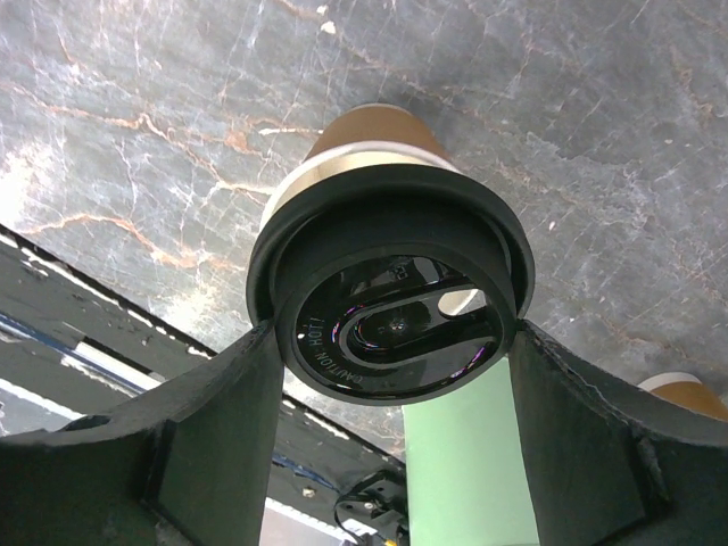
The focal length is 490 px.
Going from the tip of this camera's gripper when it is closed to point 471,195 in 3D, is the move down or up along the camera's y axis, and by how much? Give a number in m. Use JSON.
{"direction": "up", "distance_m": 0.038}

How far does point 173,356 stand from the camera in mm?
352

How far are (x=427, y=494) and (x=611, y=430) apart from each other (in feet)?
0.79

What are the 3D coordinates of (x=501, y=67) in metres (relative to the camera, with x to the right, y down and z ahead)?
(0.066, -0.099, 0.232)

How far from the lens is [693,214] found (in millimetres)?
275

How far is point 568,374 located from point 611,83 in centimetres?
19.8

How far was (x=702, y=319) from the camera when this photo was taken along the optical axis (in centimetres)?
32.2

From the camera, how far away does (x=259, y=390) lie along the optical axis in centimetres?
11.7

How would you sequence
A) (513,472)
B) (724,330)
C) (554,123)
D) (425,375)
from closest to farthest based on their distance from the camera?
(425,375) < (554,123) < (513,472) < (724,330)

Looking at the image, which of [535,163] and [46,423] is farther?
[46,423]

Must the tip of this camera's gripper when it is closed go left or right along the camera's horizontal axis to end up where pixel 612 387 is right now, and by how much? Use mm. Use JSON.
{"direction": "right", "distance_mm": 36}

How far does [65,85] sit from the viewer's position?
0.25 metres

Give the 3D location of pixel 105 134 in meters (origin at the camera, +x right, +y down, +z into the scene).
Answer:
(-0.130, -0.070, 0.259)

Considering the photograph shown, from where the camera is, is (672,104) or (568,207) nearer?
(672,104)

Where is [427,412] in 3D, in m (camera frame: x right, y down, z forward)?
(0.043, 0.094, 0.329)

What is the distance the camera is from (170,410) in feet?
0.27

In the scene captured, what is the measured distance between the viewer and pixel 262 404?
118mm

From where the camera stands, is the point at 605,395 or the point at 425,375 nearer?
the point at 605,395

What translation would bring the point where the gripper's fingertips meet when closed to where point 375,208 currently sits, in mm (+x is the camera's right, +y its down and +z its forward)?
(-7, -34, -22)

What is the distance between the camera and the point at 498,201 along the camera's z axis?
5.22 inches

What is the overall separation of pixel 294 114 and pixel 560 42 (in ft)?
0.44

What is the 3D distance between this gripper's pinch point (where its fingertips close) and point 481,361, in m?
0.03

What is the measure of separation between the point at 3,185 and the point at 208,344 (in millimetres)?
145

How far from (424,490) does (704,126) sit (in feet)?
0.84

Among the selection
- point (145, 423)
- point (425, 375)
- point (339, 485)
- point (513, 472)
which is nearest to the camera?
point (145, 423)

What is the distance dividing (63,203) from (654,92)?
320 millimetres

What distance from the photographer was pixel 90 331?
0.34m
